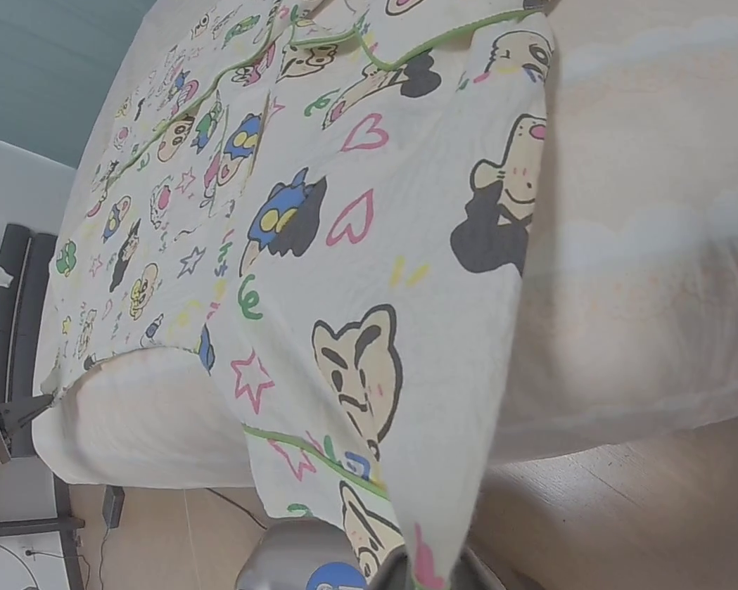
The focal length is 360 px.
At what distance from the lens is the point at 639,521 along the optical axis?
32.5 centimetres

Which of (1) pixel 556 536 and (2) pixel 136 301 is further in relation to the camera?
(1) pixel 556 536

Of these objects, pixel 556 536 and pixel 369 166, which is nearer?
pixel 369 166

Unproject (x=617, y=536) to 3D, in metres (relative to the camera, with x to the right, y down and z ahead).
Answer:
(0.316, 0.304, 0.333)

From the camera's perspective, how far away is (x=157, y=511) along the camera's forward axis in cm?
96.7

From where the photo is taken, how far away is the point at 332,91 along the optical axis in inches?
6.52

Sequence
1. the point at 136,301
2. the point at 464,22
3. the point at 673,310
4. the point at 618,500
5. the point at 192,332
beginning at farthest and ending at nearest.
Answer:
the point at 618,500
the point at 136,301
the point at 192,332
the point at 464,22
the point at 673,310

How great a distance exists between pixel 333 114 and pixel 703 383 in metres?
0.179

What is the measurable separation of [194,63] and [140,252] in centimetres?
25.6

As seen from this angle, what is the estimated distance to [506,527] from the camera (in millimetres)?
415

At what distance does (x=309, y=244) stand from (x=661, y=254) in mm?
116

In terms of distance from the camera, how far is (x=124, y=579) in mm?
1034

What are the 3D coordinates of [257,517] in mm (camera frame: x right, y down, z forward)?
(-267, 490, 719)

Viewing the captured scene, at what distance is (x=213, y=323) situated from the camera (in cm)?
16.0

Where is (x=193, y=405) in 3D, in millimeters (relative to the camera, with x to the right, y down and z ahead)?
(-109, 64, 208)

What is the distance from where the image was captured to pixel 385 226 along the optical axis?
0.108m

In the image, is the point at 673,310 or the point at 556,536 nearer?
the point at 673,310

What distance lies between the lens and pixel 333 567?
314mm

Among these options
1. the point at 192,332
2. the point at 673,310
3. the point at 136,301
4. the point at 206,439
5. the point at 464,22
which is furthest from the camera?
the point at 136,301

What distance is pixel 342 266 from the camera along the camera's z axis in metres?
0.114

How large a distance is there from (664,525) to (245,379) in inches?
20.26

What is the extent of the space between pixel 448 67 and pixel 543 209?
0.216 ft

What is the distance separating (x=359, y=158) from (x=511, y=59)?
61 mm
